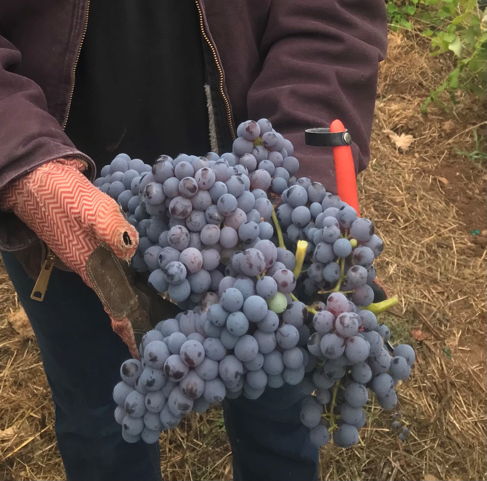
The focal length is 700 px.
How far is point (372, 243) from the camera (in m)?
0.574
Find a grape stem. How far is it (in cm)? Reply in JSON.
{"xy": [332, 406], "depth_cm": 59.5}
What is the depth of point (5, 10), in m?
0.716
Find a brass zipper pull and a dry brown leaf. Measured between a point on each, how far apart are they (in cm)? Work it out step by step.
Brass zipper pull: pixel (43, 277), depth ≈ 68.2 cm
Dry brown leaf: pixel (400, 140), depth ≈ 179.8 cm
Offset across the image ≈ 66.8 cm
Depth offset = 179.8 − 68.2 = 111.6 cm
Straight-line distance = √(offset across the image² + depth offset²) = √(66.8² + 111.6²) = 130.1 cm
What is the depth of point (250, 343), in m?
0.544
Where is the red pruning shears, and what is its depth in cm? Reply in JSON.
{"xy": [339, 159], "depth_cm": 64.7}
